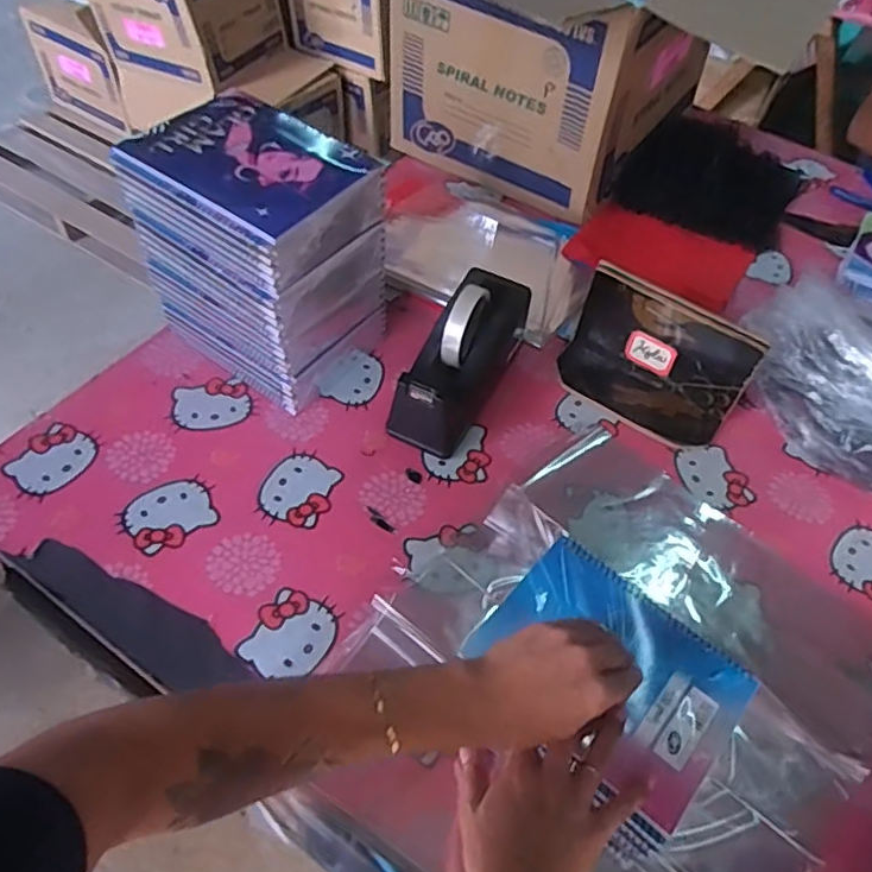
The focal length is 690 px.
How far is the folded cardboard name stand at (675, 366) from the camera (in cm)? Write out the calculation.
Edge pixels: (580, 311), (742, 394)
Actual size ≈ 19.9 cm
Apparent size = √((742 - 580)² + (394 - 311)²) = 182 px
Distance = focal length · actual size / apparent size = 690 · 19.9 / 182 = 75.4 cm
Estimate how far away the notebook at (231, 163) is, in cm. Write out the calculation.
Edge pixels: (111, 152), (383, 164)
Actual size ≈ 25.0 cm
Apparent size = √((383 - 111)² + (164 - 152)²) = 272 px
Distance = focal length · actual size / apparent size = 690 · 25.0 / 272 = 63.4 cm
